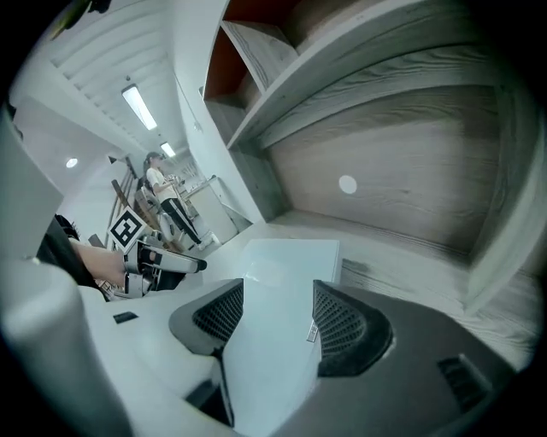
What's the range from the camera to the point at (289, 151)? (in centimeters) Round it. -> Its depth is about 38 cm.
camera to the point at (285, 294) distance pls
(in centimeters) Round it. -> Somewhere near 19 cm.
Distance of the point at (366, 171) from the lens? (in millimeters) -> About 234 mm.
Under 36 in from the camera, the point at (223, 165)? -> no
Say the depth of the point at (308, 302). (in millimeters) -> Maybe 166 mm.
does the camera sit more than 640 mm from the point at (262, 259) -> no
